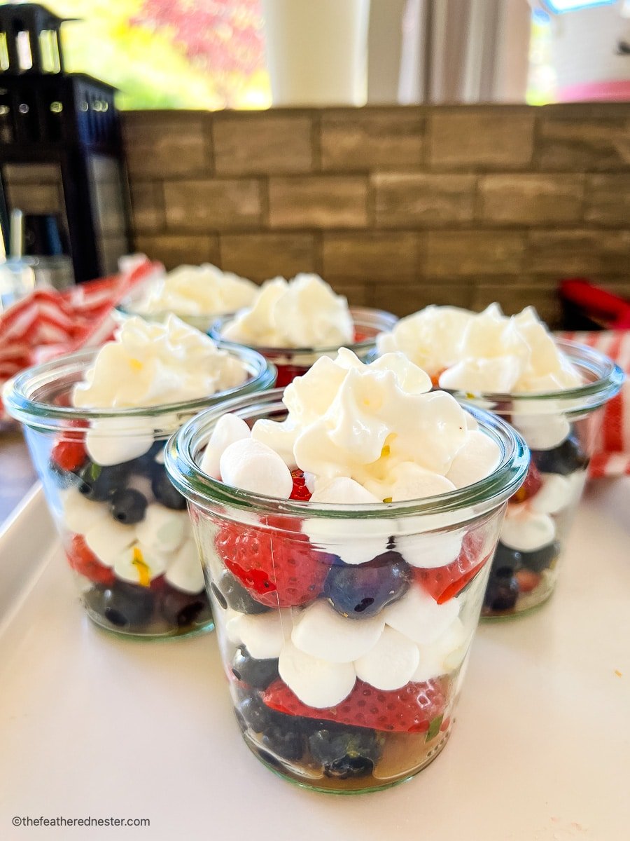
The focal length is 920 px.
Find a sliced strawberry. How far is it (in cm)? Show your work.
Pixel: (371, 706)
Endpoints: (264, 701), (444, 706)
Apparent span = √((444 − 264)² + (706 − 701)²) = 180 px
Real span ≈ 4.3 cm
Distance = focal length × real span / apparent span = 920 × 4.3 / 180 = 22.0 cm
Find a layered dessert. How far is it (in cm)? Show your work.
Pixel: (348, 563)
Endpoints: (337, 789), (351, 352)
Apparent span = √((351 − 337)² + (789 − 352)²) = 437 px
Real span ≈ 10.4 cm
Distance = focal length × real span / apparent span = 920 × 10.4 / 437 = 21.9 cm
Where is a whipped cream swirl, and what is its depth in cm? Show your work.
Pixel: (483, 350)
Endpoints: (382, 333), (575, 369)
Apparent span = √((575 − 382)² + (369 − 333)²) = 196 px
Real span ≈ 6.5 cm
Distance = focal length × real span / apparent span = 920 × 6.5 / 196 = 30.5 cm
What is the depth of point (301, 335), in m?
0.357
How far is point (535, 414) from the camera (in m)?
0.274
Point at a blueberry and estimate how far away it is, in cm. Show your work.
Pixel: (367, 585)
Endpoints: (328, 598), (410, 570)
Apparent span = √((410 − 328)² + (598 − 570)²) = 87 px
Real span ≈ 1.9 cm
Distance = focal length × real span / apparent span = 920 × 1.9 / 87 = 20.1 cm
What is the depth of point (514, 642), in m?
0.275
